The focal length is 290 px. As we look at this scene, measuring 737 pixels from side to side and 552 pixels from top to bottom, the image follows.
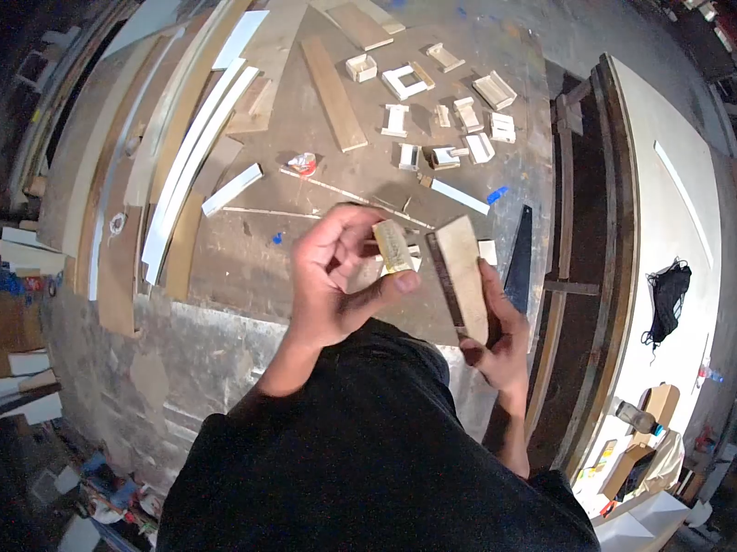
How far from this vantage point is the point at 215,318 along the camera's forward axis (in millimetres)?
1337

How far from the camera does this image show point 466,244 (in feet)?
0.91

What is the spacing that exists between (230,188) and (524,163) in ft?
2.60

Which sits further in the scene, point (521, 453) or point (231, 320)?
point (231, 320)

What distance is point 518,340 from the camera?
269 millimetres

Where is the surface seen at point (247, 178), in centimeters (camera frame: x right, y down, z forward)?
(-31.2, -24.7, 65.0)

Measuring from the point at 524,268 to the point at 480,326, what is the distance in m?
0.48

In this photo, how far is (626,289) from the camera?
0.70 m

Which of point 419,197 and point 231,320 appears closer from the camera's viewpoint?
point 419,197

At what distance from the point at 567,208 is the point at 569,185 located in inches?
5.28

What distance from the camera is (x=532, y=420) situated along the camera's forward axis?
1218 mm

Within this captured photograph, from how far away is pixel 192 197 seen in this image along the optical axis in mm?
640

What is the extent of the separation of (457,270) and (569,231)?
1.36m

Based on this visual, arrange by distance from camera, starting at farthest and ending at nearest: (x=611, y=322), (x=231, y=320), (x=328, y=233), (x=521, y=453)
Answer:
1. (x=231, y=320)
2. (x=611, y=322)
3. (x=521, y=453)
4. (x=328, y=233)

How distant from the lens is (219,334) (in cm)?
135.3

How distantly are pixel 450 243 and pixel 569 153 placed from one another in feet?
4.89

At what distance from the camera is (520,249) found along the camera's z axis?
656 millimetres

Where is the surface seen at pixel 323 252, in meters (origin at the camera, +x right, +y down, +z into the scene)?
(-0.036, -0.019, 0.229)

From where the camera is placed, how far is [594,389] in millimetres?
761

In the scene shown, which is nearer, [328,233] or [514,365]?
[328,233]

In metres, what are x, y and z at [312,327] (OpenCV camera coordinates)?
(-0.046, 0.042, 0.228)

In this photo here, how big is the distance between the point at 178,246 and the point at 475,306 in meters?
0.74

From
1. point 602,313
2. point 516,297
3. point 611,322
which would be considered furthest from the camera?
point 602,313
